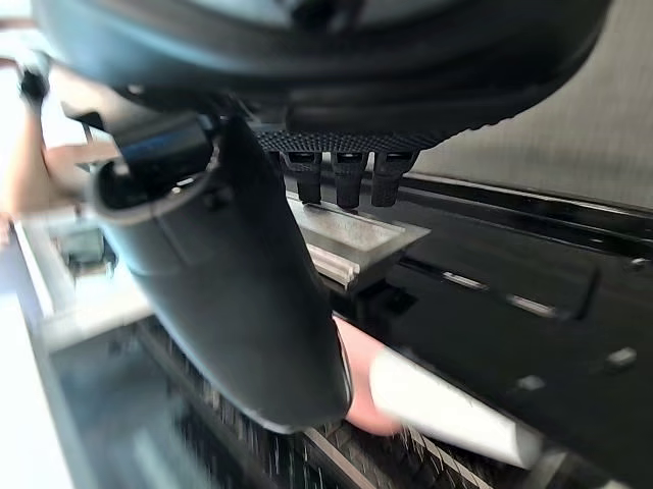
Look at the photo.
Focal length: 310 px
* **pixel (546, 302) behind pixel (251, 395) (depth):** 90 millimetres
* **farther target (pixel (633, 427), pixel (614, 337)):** pixel (614, 337)
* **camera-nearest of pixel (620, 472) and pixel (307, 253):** pixel (307, 253)
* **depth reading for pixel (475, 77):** 41 millimetres
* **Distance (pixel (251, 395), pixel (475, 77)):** 70 millimetres
